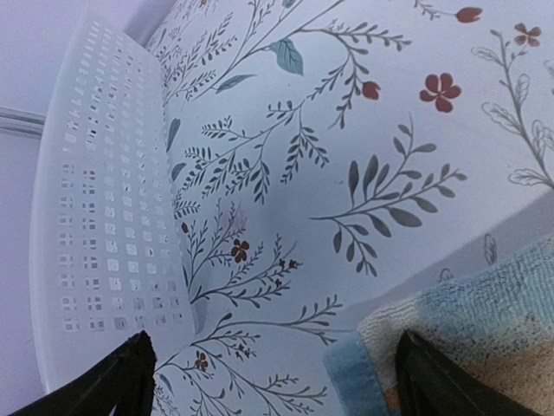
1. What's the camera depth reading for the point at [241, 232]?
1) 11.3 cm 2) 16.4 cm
2)
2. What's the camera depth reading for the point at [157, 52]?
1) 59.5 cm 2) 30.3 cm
2)
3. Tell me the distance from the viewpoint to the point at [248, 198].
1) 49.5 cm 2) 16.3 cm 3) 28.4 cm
2)
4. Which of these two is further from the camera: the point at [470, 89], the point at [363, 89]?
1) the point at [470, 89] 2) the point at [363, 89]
2)
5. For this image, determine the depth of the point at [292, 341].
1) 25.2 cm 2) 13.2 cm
2)
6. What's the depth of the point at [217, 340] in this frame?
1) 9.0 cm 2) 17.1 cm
2)
